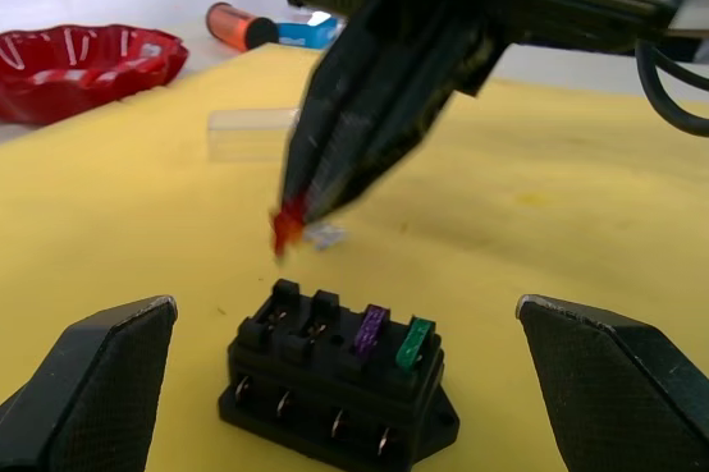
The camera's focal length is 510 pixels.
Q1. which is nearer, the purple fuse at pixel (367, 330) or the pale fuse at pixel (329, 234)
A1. purple fuse

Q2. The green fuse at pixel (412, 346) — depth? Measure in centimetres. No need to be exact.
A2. 15

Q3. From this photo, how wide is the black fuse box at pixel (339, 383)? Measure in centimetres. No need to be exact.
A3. 5

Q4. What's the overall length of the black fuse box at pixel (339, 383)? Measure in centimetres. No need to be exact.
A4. 8

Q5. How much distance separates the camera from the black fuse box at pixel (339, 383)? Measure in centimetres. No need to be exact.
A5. 15

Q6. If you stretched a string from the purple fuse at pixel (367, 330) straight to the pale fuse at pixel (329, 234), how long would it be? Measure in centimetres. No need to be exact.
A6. 12

